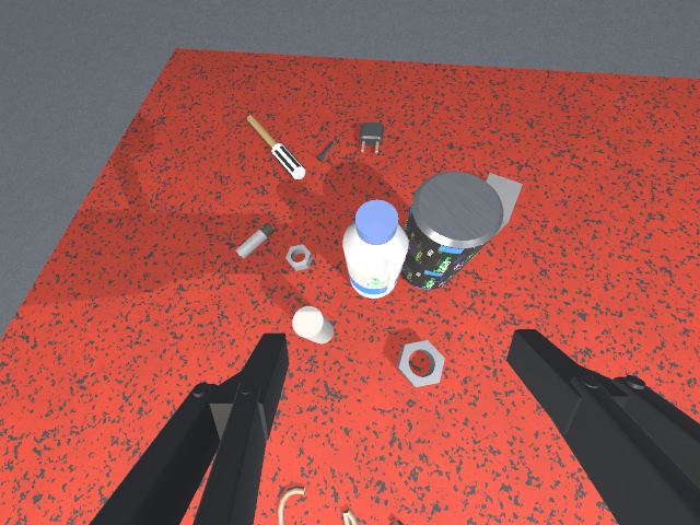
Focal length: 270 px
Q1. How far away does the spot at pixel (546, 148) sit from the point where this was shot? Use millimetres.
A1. 356 mm

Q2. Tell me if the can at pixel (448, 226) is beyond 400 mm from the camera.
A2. No

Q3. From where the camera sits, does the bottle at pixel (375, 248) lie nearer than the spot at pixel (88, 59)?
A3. Yes

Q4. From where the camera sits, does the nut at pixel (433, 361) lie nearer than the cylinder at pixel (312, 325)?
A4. No

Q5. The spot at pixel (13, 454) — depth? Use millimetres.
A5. 268 mm

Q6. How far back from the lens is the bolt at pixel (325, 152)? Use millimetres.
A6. 368 mm

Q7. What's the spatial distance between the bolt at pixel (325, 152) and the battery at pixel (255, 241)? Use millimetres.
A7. 155 mm

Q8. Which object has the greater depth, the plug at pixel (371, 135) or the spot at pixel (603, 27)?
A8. The spot at pixel (603, 27)

